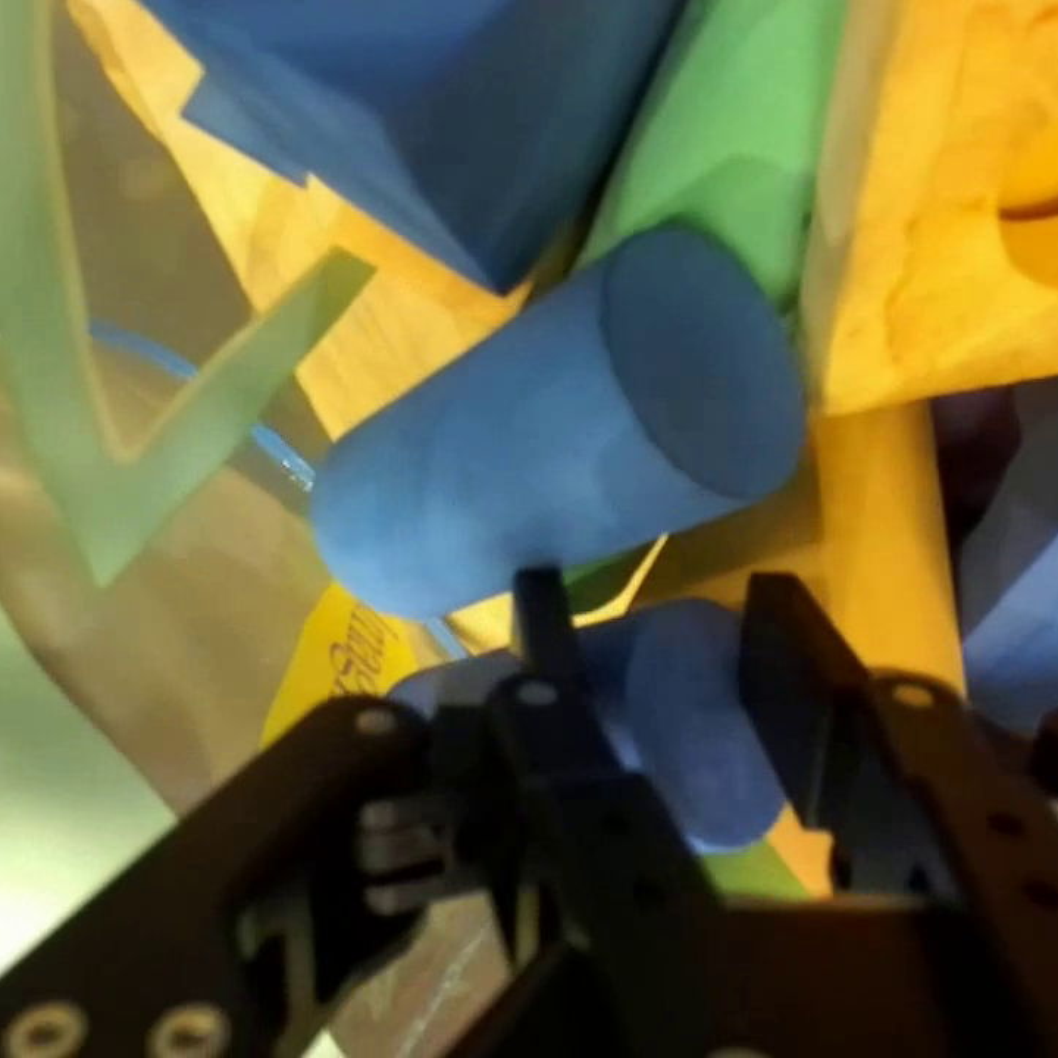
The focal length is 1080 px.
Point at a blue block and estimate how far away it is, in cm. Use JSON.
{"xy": [603, 428], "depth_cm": 13.8}
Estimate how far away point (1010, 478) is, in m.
0.19
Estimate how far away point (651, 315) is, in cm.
13.9
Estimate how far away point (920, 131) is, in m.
0.13
